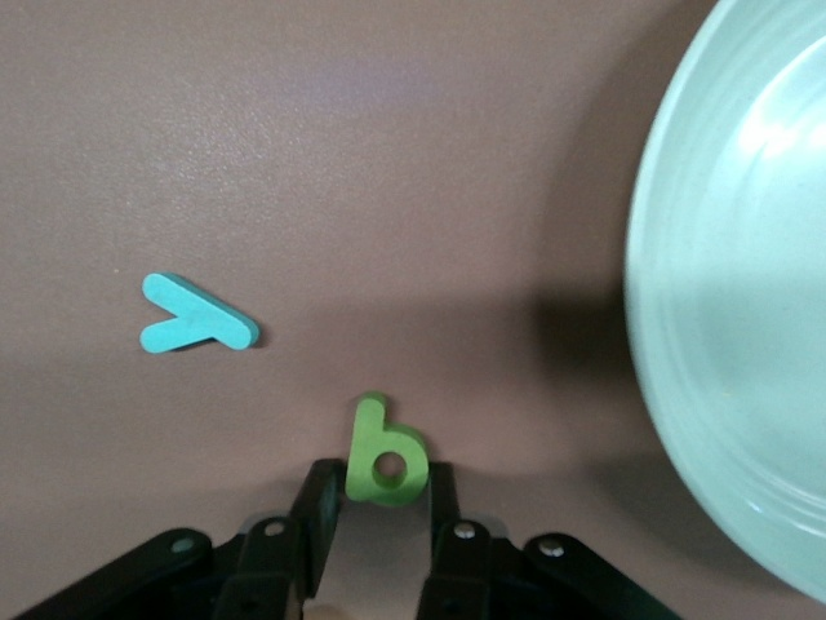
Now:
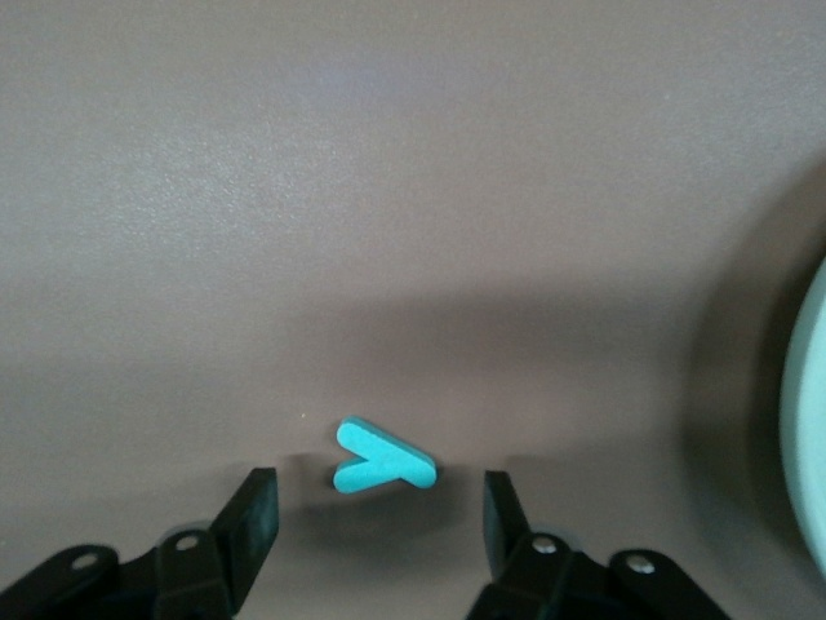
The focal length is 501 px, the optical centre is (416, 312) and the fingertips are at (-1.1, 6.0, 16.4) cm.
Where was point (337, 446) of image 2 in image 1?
[144, 299]
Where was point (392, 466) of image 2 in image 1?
[204, 324]
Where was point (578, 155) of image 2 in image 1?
out of view
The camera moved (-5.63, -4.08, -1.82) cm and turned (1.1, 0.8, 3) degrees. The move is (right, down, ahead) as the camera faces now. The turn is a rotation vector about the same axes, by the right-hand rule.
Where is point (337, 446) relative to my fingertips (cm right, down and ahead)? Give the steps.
Same point in image 1: (144, 299)
Lens distortion: small
Corrected for the turn = (144, 299) rotated by (-1.1, -0.8, -3) degrees = (135, 323)
Disparity in x = 135 - 337 = -202 px
Pixels from centre = 135 - 416 = -281 px
Depth = (focal length × move right - pixels from centre × move ahead) / disparity = (501 × (-5.63) - (-281) × (-1.82)) / (-202) = (-2820.63 - 511.42) / (-202) = -3332.05 / (-202) = 16.5 cm
Right of the camera = (x - centre x) × depth / focal length = (337 - 416) × 16.5 / 501 = -2.6 cm
Down from the camera = (y - centre y) × depth / focal length = (446 - 312) × 16.5 / 501 = 4.4 cm
Offset = (right, down, depth) - fingertips = (-2.6, 4.4, 16.5) - (-1.1, 6.0, 16.4) = (-1.5, -1.6, 0.1) cm
Between the fingers? maybe
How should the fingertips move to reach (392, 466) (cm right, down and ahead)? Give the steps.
Same point in image 1: (204, 324)
Lens distortion: small
Corrected for the turn = (204, 324) rotated by (-1.1, -0.8, -3) degrees = (197, 345)
Disparity in x = 197 - 392 = -195 px
Pixels from centre = 197 - 416 = -219 px
Depth = (focal length × move right - pixels from centre × move ahead) / disparity = (501 × (-5.63) - (-219) × (-1.82)) / (-195) = (-2820.63 - 398.58) / (-195) = -3219.21 / (-195) = 16.5 cm
Right of the camera = (x - centre x) × depth / focal length = (392 - 416) × 16.5 / 501 = -0.8 cm
Down from the camera = (y - centre y) × depth / focal length = (466 - 312) × 16.5 / 501 = 5.1 cm
Offset = (right, down, depth) - fingertips = (-0.8, 5.1, 16.5) - (-1.1, 6.0, 16.4) = (0.3, -0.9, 0.1) cm
Between the fingers? yes
